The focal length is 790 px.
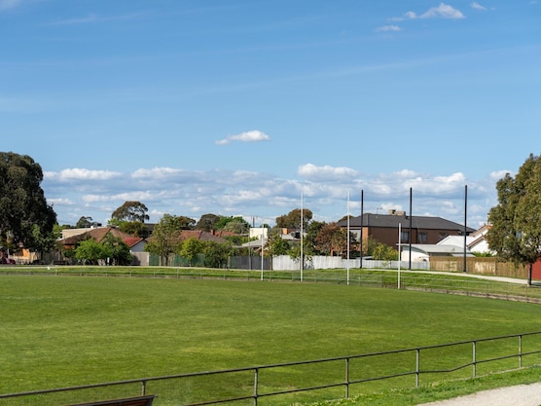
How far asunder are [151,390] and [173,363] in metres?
7.55

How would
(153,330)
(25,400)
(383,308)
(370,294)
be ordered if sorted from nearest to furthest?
(25,400), (153,330), (383,308), (370,294)

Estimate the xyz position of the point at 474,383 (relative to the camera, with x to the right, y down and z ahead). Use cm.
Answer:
(623, 550, 2429)

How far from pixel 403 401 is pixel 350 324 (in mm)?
24000

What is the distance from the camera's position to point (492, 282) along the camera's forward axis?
79.9 meters

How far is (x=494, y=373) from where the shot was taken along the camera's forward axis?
26761mm

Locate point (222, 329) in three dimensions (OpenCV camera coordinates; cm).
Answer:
(-250, 656, 4106)

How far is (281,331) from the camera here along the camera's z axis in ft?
134

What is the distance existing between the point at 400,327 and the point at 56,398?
28.6 m

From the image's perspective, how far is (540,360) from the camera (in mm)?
32558

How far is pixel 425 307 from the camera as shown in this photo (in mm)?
59162

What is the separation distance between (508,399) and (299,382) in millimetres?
8497

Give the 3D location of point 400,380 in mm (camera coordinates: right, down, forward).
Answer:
(4598, 6271, 28112)

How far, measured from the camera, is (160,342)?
35966 millimetres

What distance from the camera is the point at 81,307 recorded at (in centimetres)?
5162

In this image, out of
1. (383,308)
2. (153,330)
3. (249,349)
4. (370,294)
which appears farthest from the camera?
(370,294)

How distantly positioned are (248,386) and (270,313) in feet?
76.2

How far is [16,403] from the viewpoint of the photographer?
20.8 m

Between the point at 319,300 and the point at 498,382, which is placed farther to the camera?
the point at 319,300

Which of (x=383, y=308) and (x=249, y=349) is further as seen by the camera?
(x=383, y=308)

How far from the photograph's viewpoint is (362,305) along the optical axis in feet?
193

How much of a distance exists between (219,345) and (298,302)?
24.3m

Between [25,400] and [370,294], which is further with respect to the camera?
[370,294]
